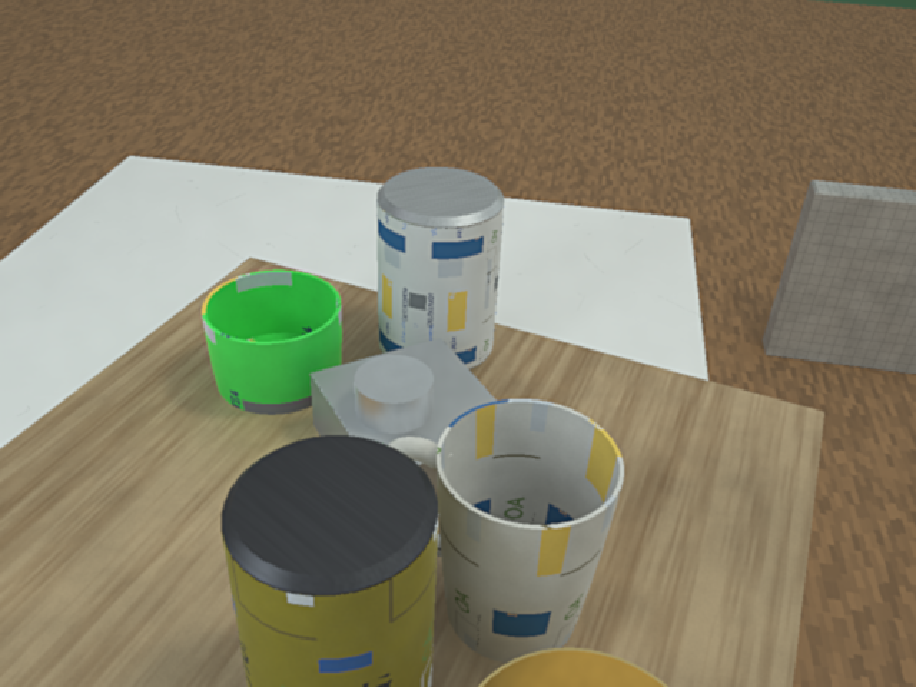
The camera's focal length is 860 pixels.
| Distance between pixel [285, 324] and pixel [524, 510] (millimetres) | 223 millimetres |
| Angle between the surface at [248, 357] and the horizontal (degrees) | 89° |
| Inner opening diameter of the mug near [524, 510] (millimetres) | 71 millimetres |
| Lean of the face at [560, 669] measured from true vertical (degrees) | 1° |
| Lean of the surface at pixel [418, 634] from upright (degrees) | 0° |
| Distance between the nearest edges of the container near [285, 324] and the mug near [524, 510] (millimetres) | 114 millimetres |
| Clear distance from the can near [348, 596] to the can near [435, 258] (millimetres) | 175 millimetres |
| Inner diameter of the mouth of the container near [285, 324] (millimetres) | 75 millimetres |
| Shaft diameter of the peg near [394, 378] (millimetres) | 40 millimetres |
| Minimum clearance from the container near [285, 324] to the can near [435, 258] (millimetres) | 26 millimetres |
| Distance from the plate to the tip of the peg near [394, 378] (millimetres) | 20 millimetres |
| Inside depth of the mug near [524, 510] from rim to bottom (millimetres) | 90 millimetres |
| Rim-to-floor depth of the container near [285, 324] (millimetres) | 45 millimetres |
